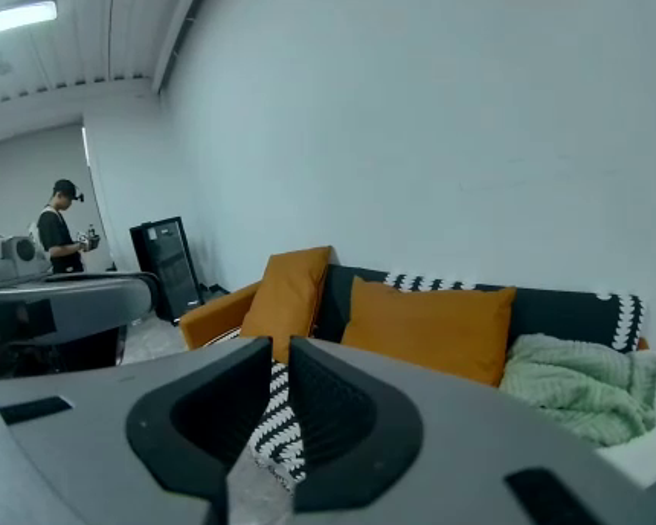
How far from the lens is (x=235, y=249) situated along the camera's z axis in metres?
1.84

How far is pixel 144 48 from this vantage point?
1.20 meters

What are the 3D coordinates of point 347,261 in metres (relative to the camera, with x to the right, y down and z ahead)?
(0.084, -0.002, 1.029)

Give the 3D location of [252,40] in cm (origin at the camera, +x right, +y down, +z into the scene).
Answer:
(-35.3, -115.7, 83.6)

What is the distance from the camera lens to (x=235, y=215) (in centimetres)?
162.8

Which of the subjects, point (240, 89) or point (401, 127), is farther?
point (240, 89)

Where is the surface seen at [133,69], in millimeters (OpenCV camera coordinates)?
(-2055, -2065, 1417)

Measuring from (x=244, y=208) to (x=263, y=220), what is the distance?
23.1 centimetres

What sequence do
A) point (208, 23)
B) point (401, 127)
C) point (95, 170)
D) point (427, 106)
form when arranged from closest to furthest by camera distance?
point (427, 106)
point (401, 127)
point (208, 23)
point (95, 170)

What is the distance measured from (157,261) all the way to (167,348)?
0.78 m

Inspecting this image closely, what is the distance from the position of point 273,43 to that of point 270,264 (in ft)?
3.61

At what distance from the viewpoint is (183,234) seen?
1848 millimetres

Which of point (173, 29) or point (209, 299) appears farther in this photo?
point (209, 299)

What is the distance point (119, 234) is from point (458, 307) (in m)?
2.93

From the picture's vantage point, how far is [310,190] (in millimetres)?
1009

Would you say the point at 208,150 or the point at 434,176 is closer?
the point at 434,176

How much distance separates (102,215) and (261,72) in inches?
91.32

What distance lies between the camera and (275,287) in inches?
40.38

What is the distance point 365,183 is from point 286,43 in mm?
737

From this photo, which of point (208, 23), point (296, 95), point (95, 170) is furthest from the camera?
point (95, 170)

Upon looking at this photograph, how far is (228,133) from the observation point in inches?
51.25

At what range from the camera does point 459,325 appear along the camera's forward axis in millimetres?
559

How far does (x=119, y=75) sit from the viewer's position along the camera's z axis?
1395 millimetres
